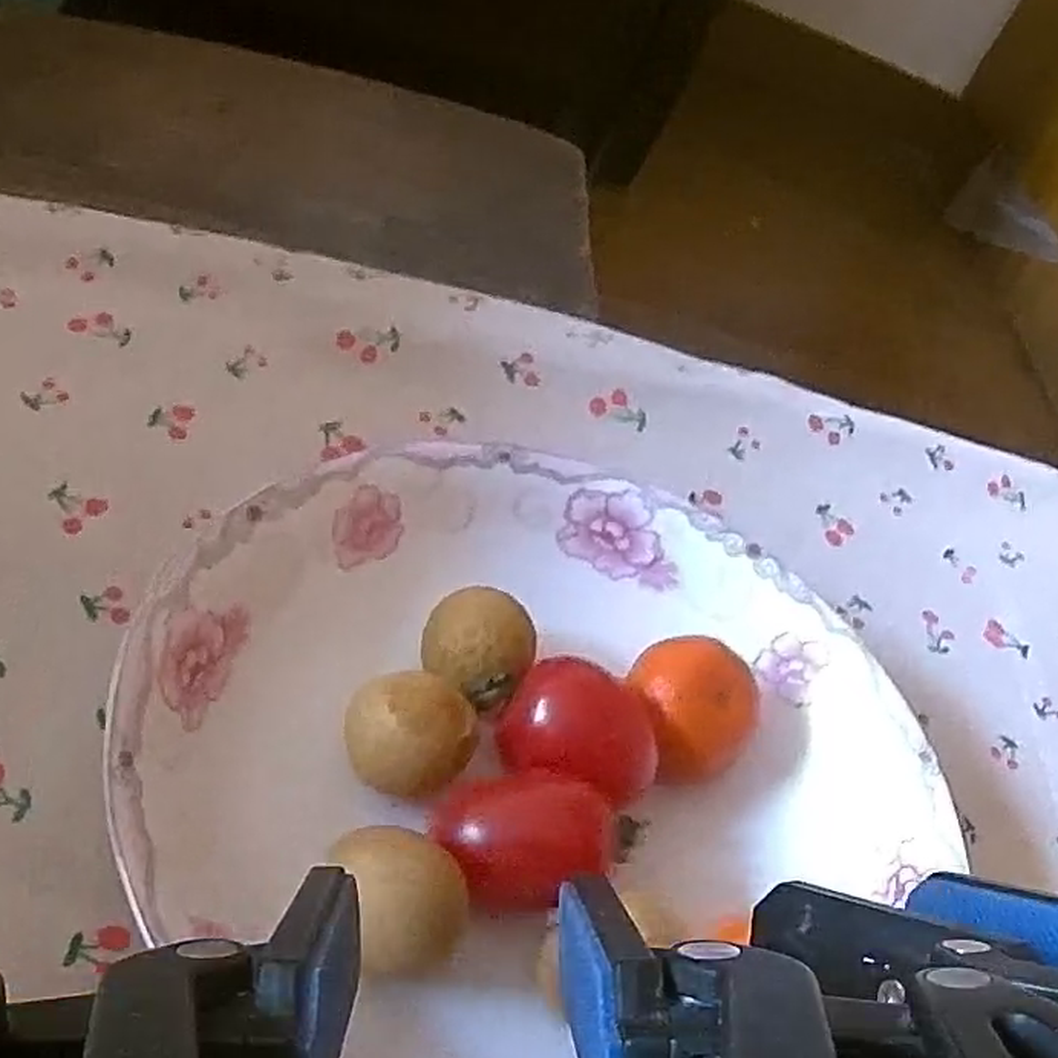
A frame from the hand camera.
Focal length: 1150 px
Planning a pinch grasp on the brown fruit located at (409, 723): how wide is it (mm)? roughly 27mm
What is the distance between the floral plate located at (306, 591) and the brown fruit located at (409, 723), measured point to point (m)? roughly 0.042m
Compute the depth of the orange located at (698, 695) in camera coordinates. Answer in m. roughly 0.251m
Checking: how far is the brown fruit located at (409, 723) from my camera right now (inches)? roughly 8.9in
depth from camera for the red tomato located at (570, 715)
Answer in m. roughly 0.233m
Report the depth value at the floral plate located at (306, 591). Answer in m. roughly 0.250m
